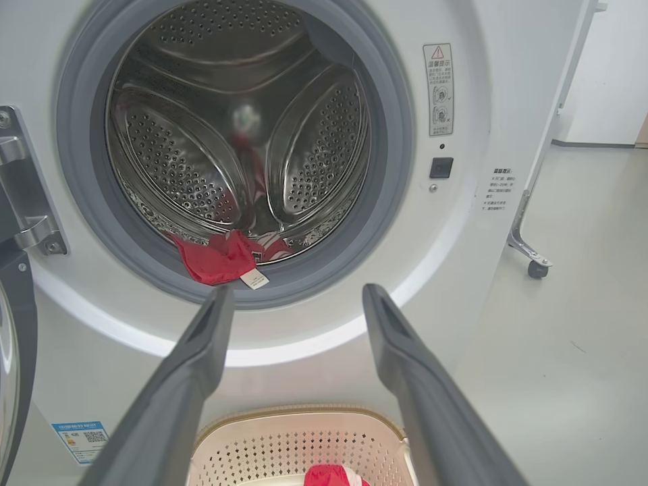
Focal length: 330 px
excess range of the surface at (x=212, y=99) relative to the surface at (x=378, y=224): 18 cm
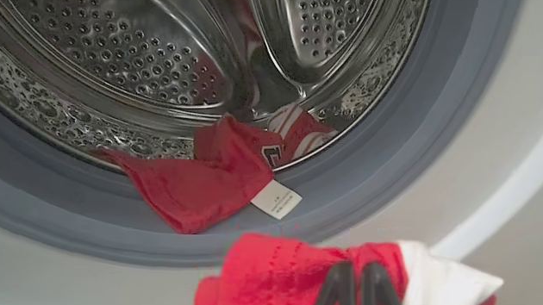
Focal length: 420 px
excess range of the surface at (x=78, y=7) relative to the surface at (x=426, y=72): 24 cm
